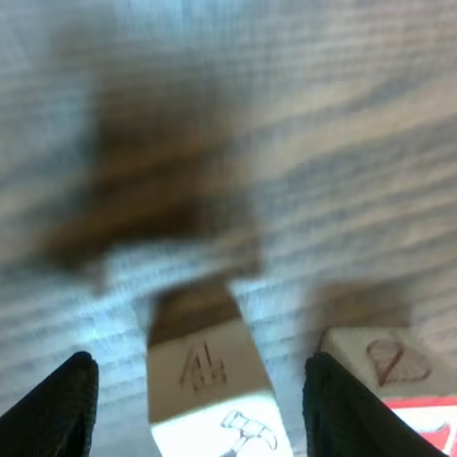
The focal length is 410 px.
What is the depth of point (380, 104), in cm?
10.4
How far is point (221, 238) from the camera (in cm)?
11.2
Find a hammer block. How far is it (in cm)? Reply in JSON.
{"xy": [215, 418], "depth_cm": 9.4}
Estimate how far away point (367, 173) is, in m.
0.11
